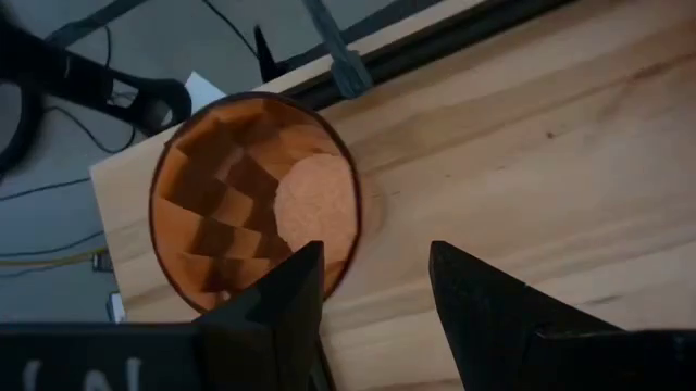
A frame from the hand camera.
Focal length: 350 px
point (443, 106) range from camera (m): 0.263
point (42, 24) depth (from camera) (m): 1.413
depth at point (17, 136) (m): 1.247
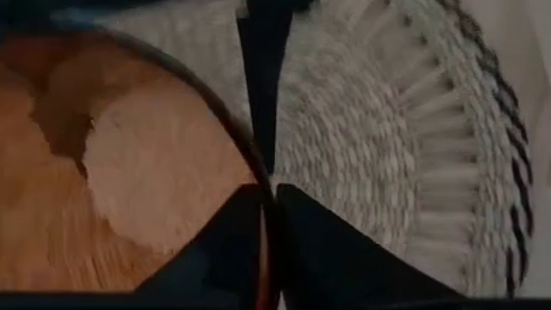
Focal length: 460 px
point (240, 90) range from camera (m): 0.305
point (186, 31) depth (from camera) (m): 0.314
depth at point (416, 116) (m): 0.296
